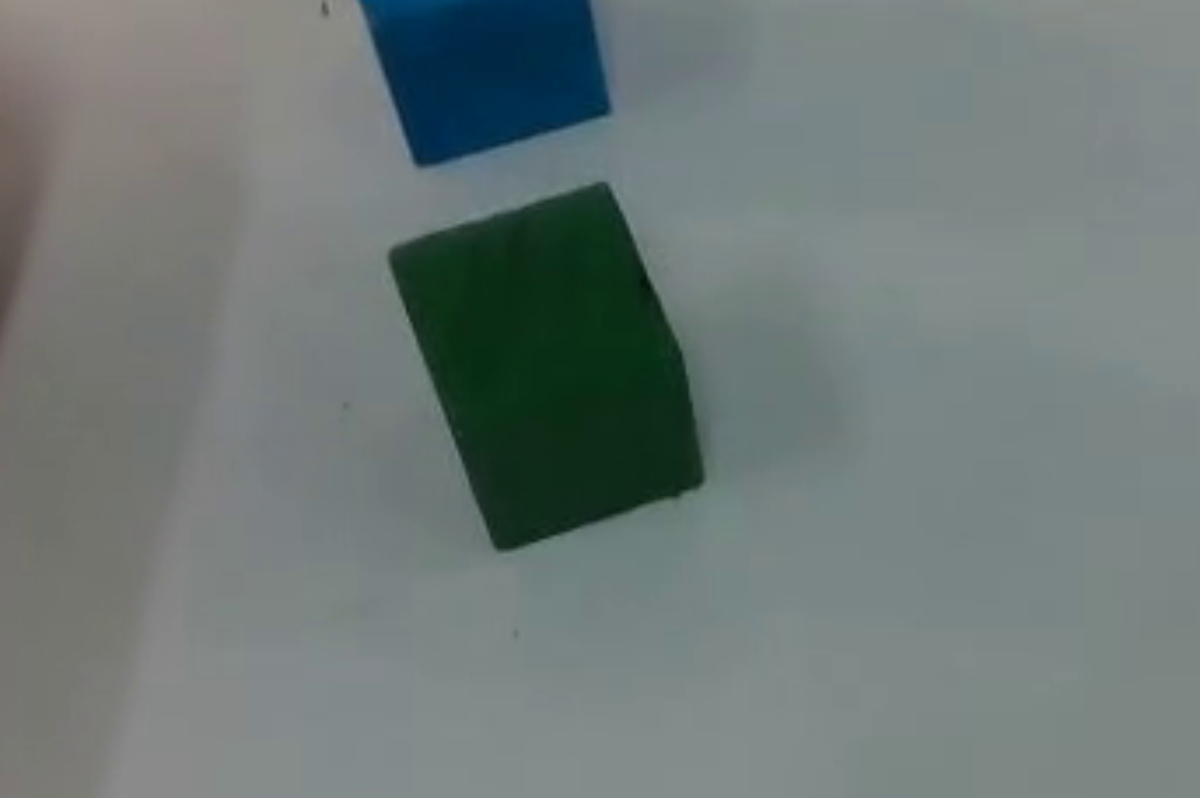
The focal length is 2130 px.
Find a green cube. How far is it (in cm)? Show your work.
Location: (547, 344)
Endpoints: (500, 213), (610, 516)
Apparent span = sqrt((610 - 500)**2 + (516 - 213)**2) = 322 px
Actual span ~ 6.7 cm
Distance from the camera = focal length * actual span / apparent span = 2130 * 6.7 / 322 = 44.3 cm
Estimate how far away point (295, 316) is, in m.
0.493
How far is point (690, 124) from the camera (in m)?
0.517
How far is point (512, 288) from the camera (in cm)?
43.6
